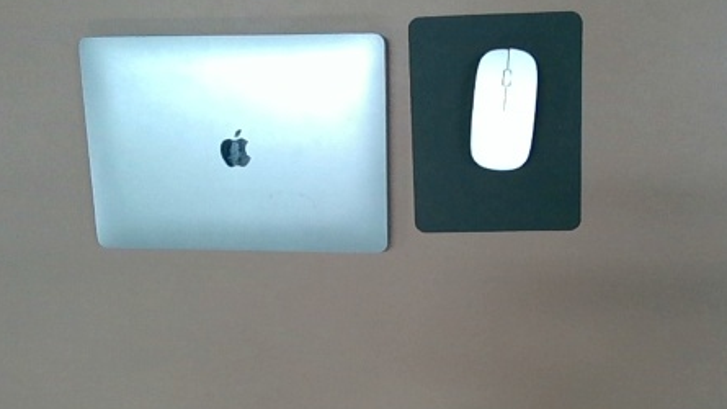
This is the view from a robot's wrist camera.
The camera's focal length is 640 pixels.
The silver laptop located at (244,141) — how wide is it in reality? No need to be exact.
21 cm
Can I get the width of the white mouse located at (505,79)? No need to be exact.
6 cm
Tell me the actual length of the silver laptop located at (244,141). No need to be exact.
31 cm
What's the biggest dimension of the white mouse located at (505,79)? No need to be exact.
11 cm
